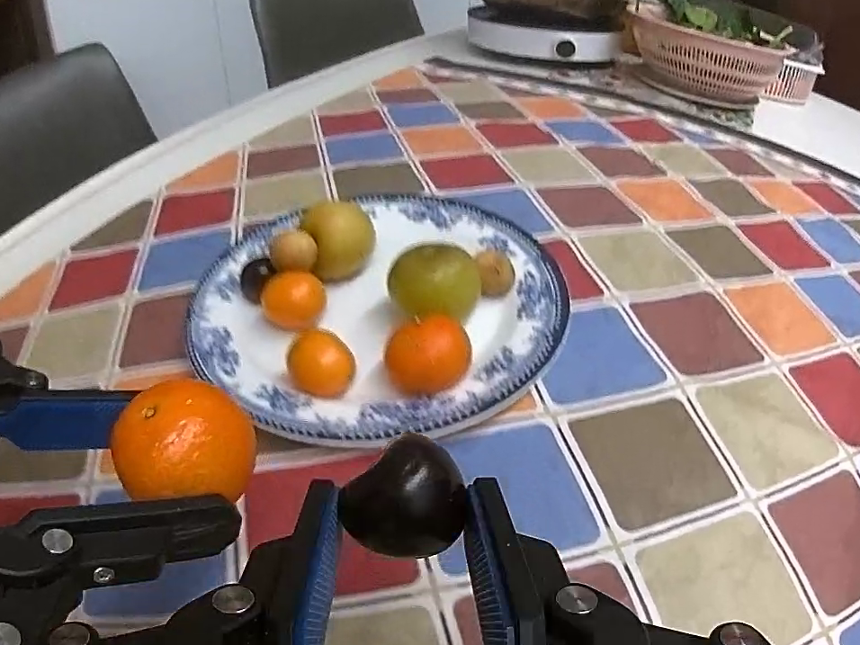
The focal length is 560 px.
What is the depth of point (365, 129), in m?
0.535
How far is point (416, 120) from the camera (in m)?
0.547
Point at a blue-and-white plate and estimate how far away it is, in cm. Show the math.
Pixel: (516, 333)
Edge pixels: (187, 347), (567, 292)
Span in the image = sqrt((567 - 187)^2 + (347 - 292)^2) = 384 px
True span: about 21.2 cm
Depth = focal length * true span / span in the image = 560 * 21.2 / 384 = 30.9 cm
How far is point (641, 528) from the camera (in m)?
0.210
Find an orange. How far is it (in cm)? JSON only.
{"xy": [181, 439], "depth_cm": 12.7}
